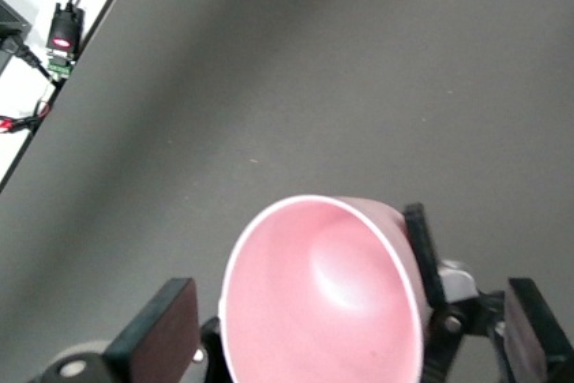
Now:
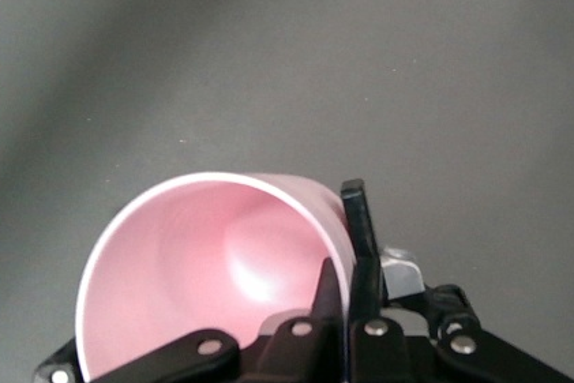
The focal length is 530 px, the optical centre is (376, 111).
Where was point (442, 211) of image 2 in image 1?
[499, 226]
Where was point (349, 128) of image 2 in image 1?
[408, 147]
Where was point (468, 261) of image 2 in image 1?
[525, 274]
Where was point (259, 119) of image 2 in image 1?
[324, 139]
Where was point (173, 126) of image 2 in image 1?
[246, 147]
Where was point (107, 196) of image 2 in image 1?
[186, 212]
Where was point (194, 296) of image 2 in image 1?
[295, 303]
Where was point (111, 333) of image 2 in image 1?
[239, 331]
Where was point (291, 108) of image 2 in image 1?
[353, 129]
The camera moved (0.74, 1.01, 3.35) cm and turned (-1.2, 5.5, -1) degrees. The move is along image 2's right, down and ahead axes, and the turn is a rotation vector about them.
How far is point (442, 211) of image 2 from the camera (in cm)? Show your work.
Match in image 1: (499, 226)
Lens distortion: small
Without the rotation = (499, 226) rotated by (1.2, -5.5, 1) degrees = (444, 214)
Parallax in y = 214 - 211 = 3 px, too small to triangulate
Estimated depth ≈ 57.3 cm
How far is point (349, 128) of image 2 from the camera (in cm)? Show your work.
Match in image 1: (408, 147)
Lens distortion: small
Without the rotation = (408, 147) rotated by (1.2, -5.5, 1) degrees = (357, 136)
Parallax in x = 357 - 349 = 8 px, too small to triangulate
Estimated depth ≈ 56.2 cm
